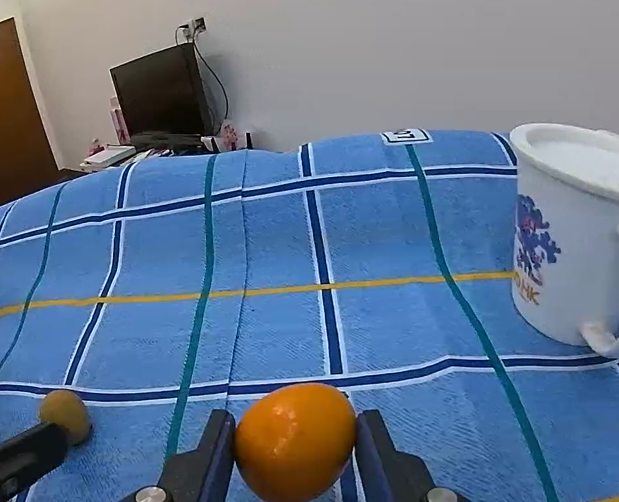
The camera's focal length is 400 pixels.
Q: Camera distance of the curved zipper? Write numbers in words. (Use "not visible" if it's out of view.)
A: not visible
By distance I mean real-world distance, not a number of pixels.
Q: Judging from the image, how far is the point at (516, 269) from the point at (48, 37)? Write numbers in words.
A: One hundred fifty-three inches
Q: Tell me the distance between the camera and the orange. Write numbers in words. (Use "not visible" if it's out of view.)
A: Four inches
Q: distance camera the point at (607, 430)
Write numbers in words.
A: Five inches
